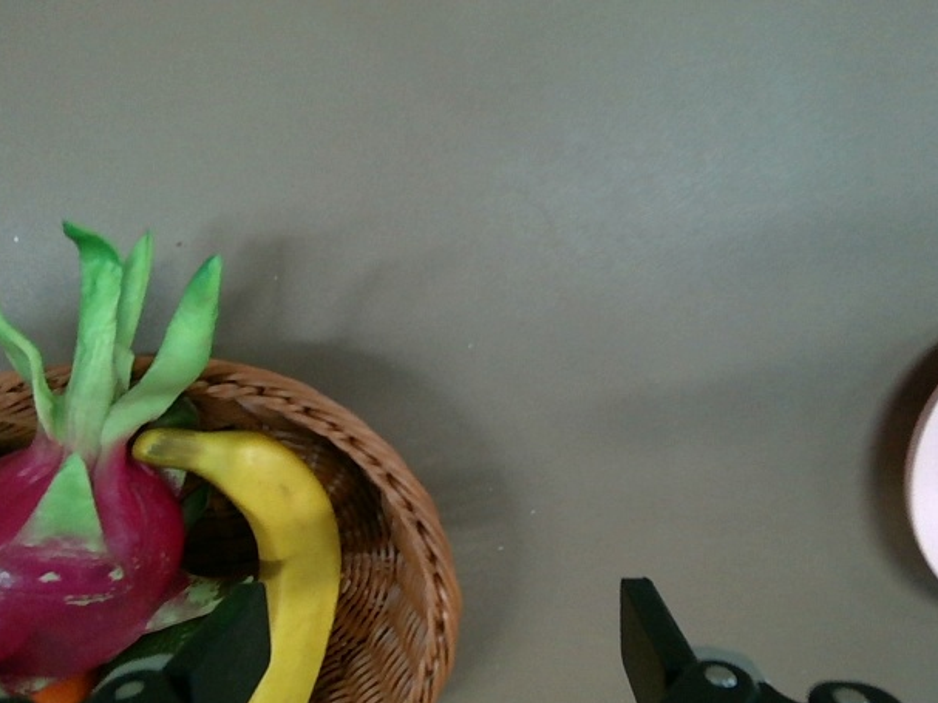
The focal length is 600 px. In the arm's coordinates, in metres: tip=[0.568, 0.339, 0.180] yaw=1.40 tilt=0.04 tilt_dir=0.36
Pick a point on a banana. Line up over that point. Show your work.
Banana: pixel (288, 573)
Going straight down, the gripper lands at: (456, 431)
Offset right in the picture: about -0.082 m
Offset up in the picture: about -0.054 m
Picture right, in the arm's axes = (cos(yaw), sin(yaw)) = (cos(1.40), sin(1.40)) = (0.170, 0.985)
Picture up, in the arm's axes = (-sin(yaw), cos(yaw)) = (-0.985, 0.170)
Move = offset right * picture right + offset up * picture up = -0.082 * (0.170, 0.985) + (-0.054) * (-0.985, 0.170) = (0.039, -0.090) m
Target = tip + move = (0.568, 0.339) + (0.039, -0.090) = (0.607, 0.249) m
Distance to move = sqrt(0.039^2 + (-0.090)^2) = 0.098 m
Already lined up (within 0.02 m)? 0.098 >= 0.02, so no
